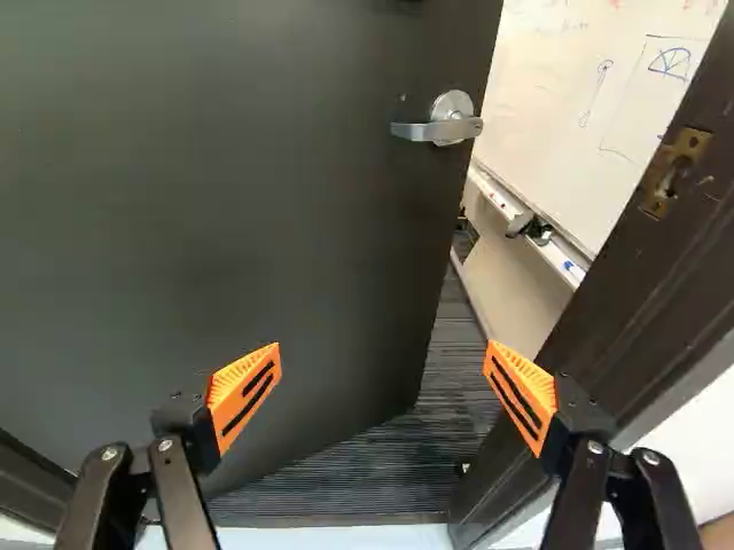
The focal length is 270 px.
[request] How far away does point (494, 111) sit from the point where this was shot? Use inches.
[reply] around 49.4 in
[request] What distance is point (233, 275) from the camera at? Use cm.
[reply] around 46.9 cm
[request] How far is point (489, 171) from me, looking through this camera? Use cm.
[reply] around 130.9 cm
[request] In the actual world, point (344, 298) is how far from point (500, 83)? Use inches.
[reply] around 49.7 in
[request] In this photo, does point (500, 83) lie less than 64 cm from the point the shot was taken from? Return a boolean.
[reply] false
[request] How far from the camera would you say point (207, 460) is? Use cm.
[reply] around 11.5 cm
